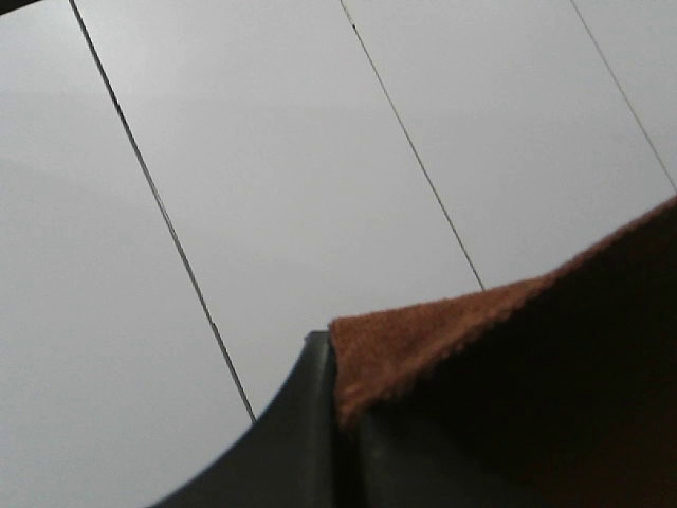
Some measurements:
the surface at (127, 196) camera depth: 28.9 inches
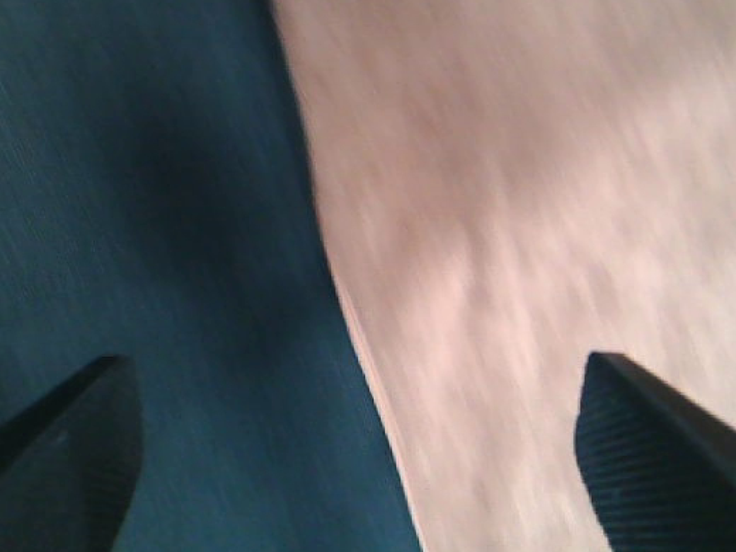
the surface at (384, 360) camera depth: 10.0 inches
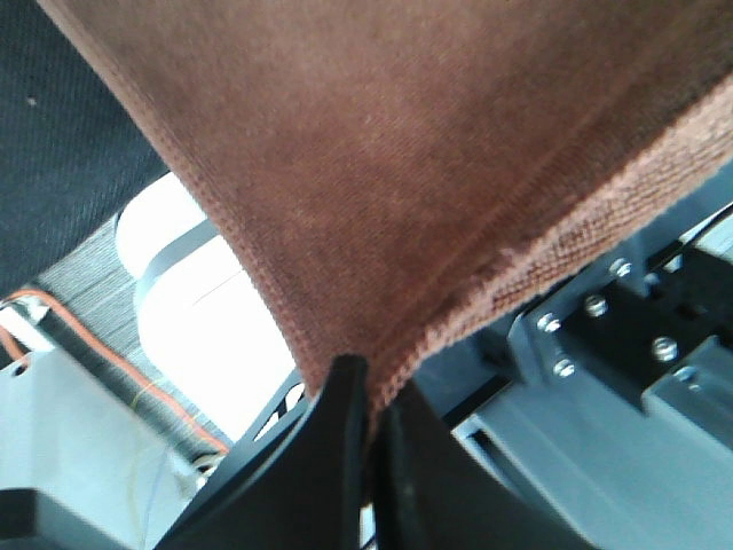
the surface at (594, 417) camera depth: 13.7 inches
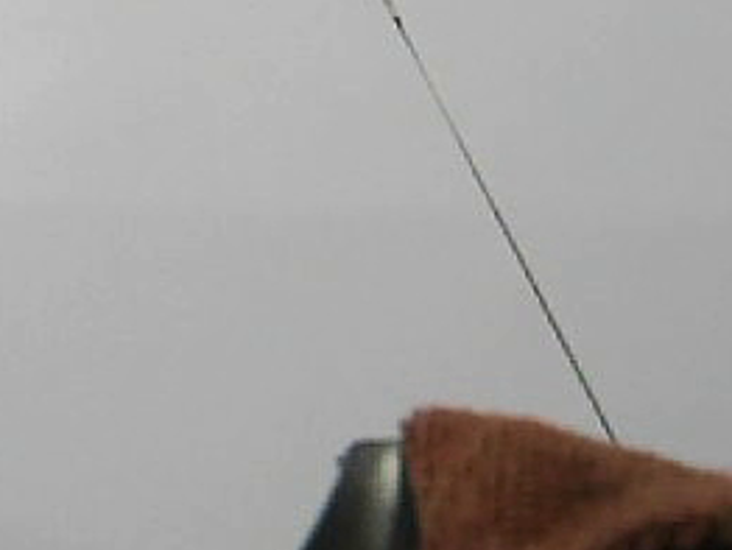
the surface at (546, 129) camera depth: 36.7 inches
